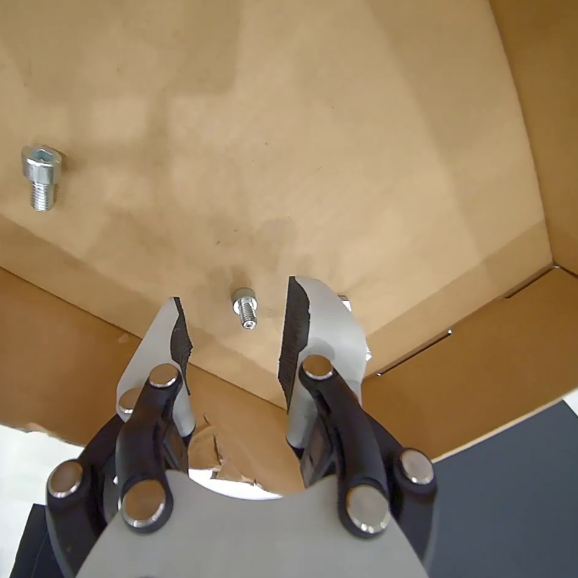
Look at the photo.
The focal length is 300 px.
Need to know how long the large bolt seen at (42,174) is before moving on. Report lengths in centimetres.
In real life, the large bolt seen at (42,174) is about 2.3 centimetres long.
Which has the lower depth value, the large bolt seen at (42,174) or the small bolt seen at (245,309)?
Checking the large bolt seen at (42,174) against the small bolt seen at (245,309), the one with less depth is the large bolt.
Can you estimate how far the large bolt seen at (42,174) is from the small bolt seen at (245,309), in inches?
A string stretched from the small bolt seen at (245,309) to the large bolt seen at (42,174) would measure 3.7 inches.
